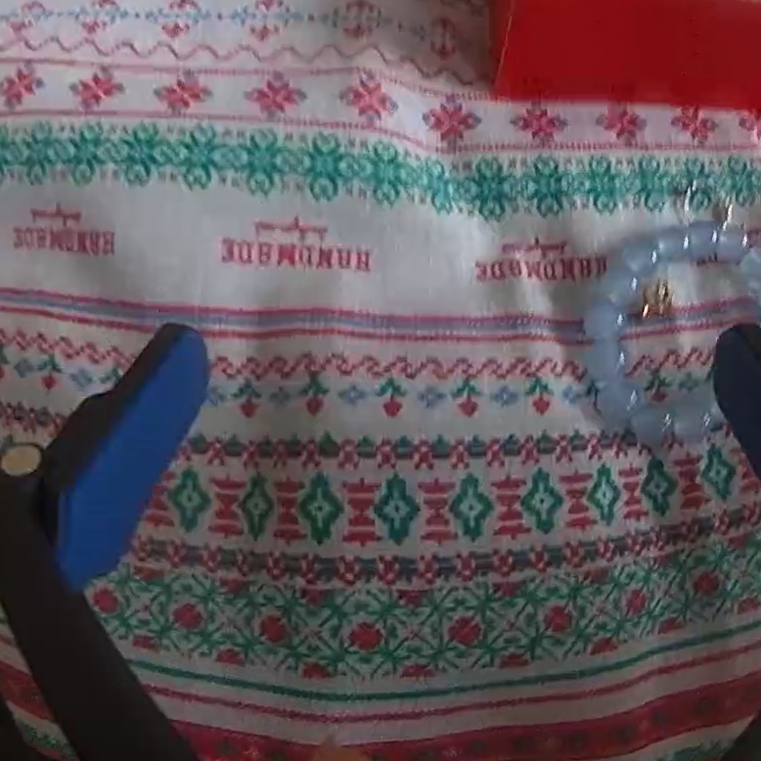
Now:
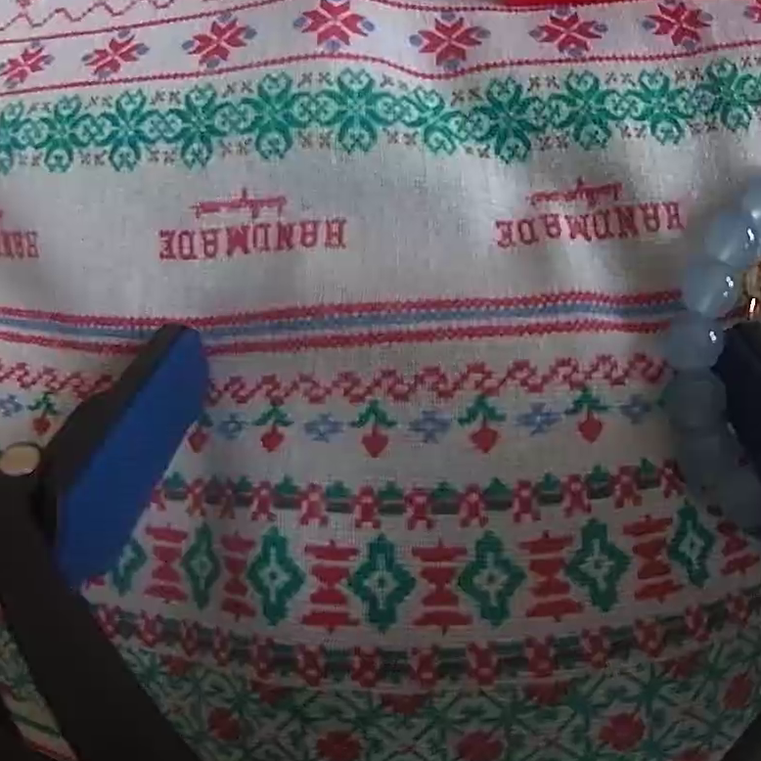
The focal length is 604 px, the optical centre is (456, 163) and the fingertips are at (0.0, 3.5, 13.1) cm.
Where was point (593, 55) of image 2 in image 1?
[556, 143]
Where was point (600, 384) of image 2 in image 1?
[547, 376]
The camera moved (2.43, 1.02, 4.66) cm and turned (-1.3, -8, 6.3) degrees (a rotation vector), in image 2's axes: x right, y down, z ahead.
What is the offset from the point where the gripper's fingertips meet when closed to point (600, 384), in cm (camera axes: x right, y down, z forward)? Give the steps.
In image 1: (547, 376)
Lens distortion: significant, but it mostly cancels in the depth
With the camera's turn undone = (547, 376) rotated by (1.3, 8, -6.3) degrees = (658, 351)
Parallax in x = 658 - 600 = 58 px
Pixels from centre = 658 - 456 = 202 px
Depth = (focal length × move right - pixels from centre × move ahead) / parallax = (604 × 2.43 - 202 × 4.66) / 58 = (1467.72 - 941.32) / 58 = 526.4 / 58 = 9.1 cm
Right of the camera ≈ 2.3 cm
Down from the camera ≈ 3.6 cm
Offset = (right, down, depth) - fingertips = (2.3, 3.6, 9.1) - (0.0, 3.5, 13.1) = (2.3, 0.1, -4.0) cm
Would closing now pinch that exact spot? maybe
